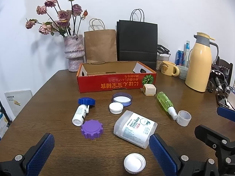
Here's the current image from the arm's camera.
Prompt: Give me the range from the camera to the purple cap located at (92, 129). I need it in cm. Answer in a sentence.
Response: The camera sees the purple cap located at (92, 129) at a depth of 25.3 cm.

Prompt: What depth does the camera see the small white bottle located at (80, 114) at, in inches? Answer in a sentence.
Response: The camera sees the small white bottle located at (80, 114) at a depth of 11.3 in.

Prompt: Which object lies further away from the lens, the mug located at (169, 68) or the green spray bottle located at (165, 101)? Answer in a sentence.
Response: Seen from the camera, of the mug located at (169, 68) and the green spray bottle located at (165, 101) the further one is the mug.

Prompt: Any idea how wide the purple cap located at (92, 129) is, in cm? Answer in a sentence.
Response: Edge to edge, the purple cap located at (92, 129) spans 5.1 cm.

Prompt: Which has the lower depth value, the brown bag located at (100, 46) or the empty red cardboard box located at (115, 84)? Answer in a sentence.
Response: From the camera's viewpoint, the closer of the brown bag located at (100, 46) and the empty red cardboard box located at (115, 84) is the empty red cardboard box.

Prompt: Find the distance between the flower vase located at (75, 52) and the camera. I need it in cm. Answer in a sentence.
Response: In camera coordinates, the flower vase located at (75, 52) has a depth of 62.0 cm.

